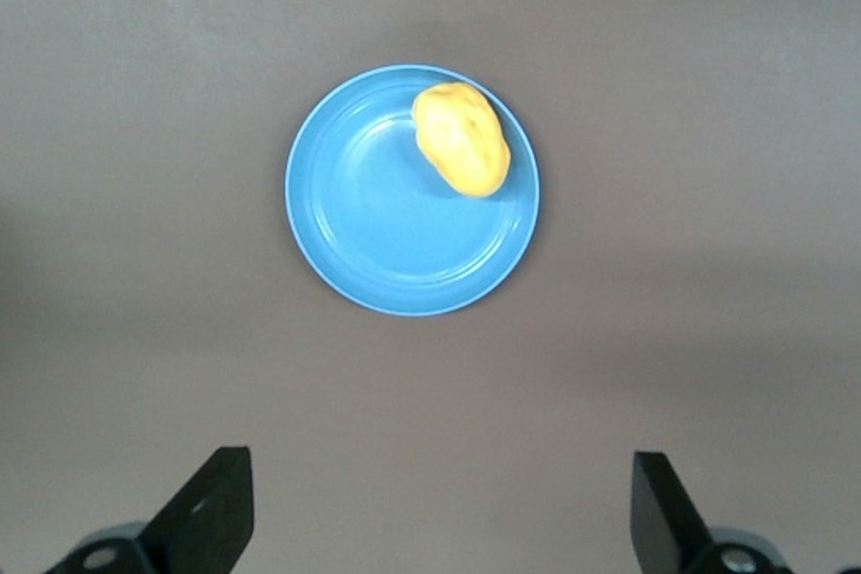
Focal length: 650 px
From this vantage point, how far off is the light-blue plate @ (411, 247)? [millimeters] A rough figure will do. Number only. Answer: 531
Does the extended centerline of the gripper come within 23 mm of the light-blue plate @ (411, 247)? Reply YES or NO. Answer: NO.
